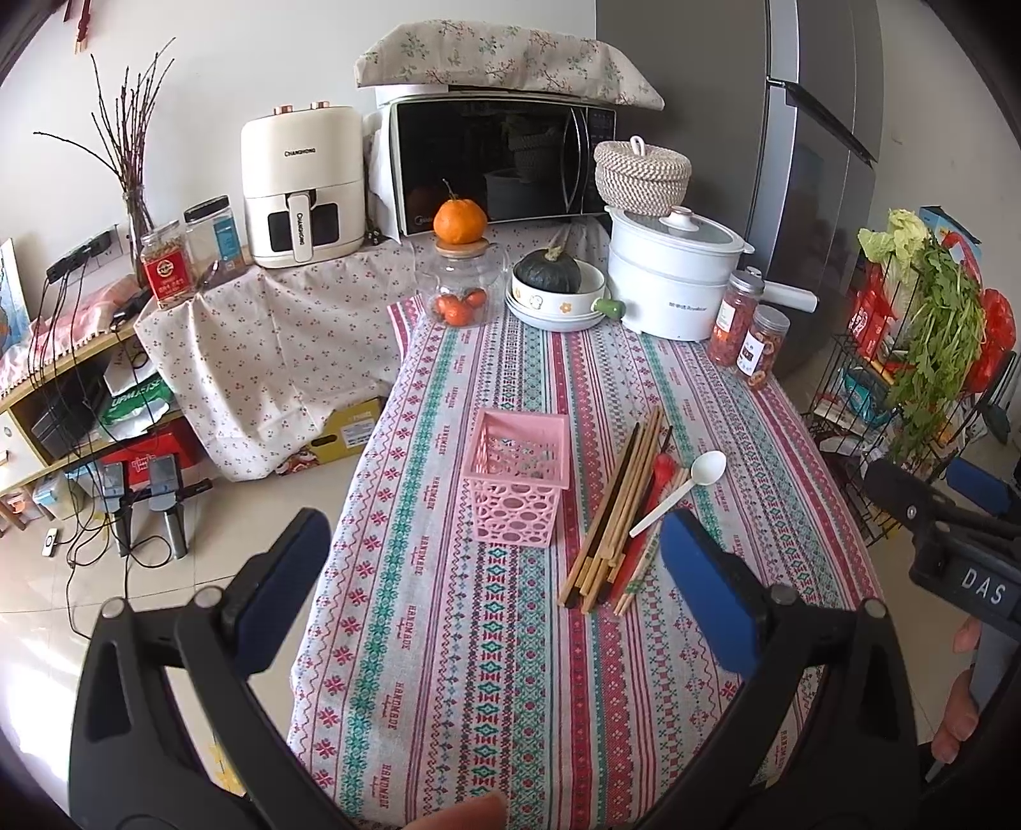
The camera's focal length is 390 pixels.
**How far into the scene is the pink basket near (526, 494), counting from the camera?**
Roughly 28.4 centimeters.

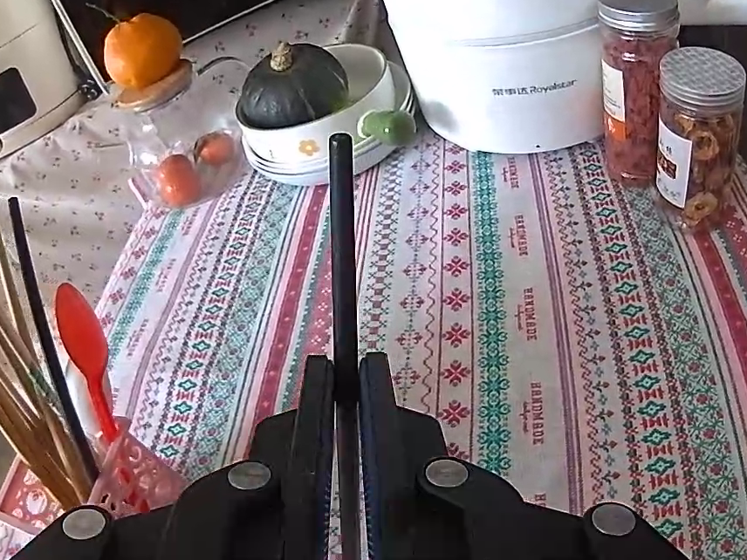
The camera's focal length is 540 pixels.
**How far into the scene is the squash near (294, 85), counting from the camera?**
Roughly 45.1 centimeters.

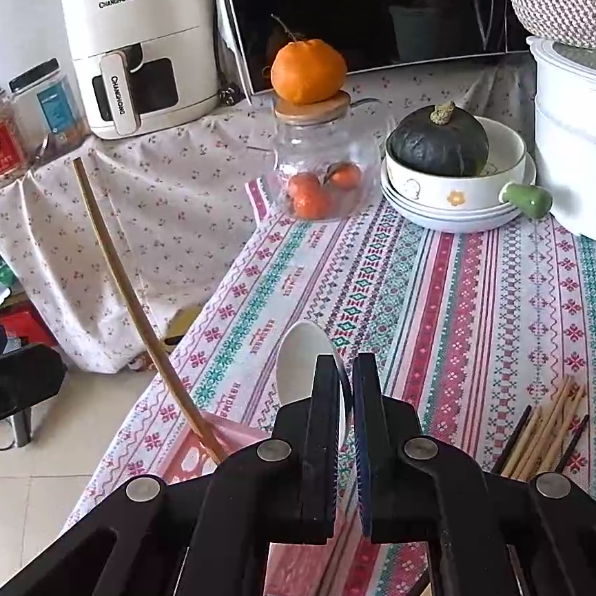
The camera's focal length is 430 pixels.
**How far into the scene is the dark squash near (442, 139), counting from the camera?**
Roughly 38.9 centimeters.

